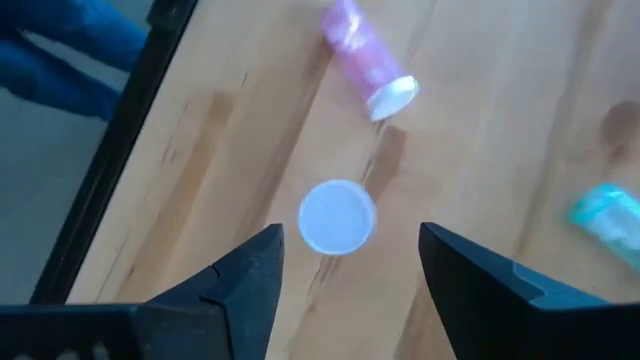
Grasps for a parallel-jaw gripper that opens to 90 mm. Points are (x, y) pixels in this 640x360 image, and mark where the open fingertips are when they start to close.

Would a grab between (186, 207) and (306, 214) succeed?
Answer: No

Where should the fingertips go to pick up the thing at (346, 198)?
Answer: [[331, 274], [349, 167]]

